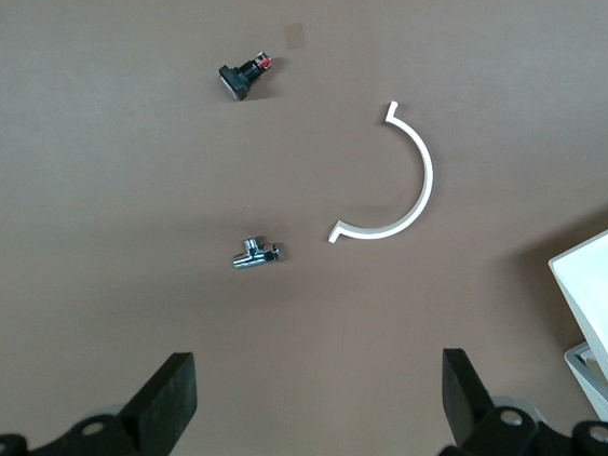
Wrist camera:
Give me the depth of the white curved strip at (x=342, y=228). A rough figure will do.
54cm
